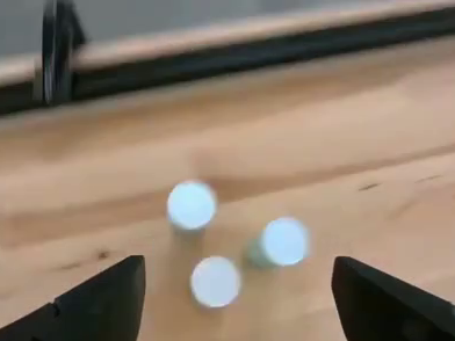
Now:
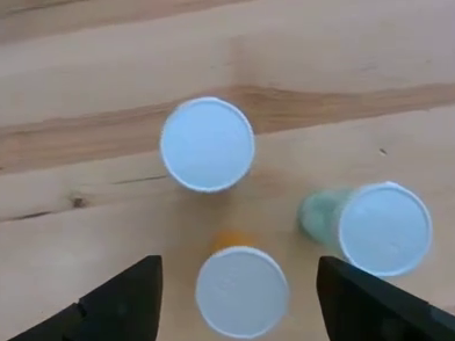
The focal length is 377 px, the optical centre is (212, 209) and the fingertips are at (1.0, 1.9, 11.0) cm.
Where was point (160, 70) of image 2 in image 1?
[156, 169]
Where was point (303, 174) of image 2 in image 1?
[246, 226]
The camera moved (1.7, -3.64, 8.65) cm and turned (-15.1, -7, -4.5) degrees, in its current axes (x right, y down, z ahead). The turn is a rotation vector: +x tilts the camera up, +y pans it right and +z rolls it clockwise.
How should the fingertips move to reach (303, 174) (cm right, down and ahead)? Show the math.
Match in image 1: (246, 226)
Lens distortion: small
With the camera's turn undone = (246, 226) rotated by (15.1, 7, 4.5) degrees = (297, 129)
Parallax in y = 129 - 174 = -45 px
Pixels from centre = 129 - 209 = -80 px
Depth = (focal length * move down - pixels from centre * move ahead) / parallax = (377 * (-3.64) - (-80) * 8.65) / (-45) = (-1372.28 - (-692)) / (-45) = -680.28 / (-45) = 15.1 cm
Right of the camera = (x - centre x) * depth / focal length = (303 - 212) * 15.1 / 377 = 3.6 cm
Down from the camera = (y - centre y) * depth / focal length = (174 - 209) * 15.1 / 377 = -1.4 cm
Offset = (right, down, depth) - fingertips = (3.6, -1.4, 15.1) - (1.0, 1.9, 11.0) = (2.6, -3.3, 4.1) cm
Is that point where the fingertips would close? no
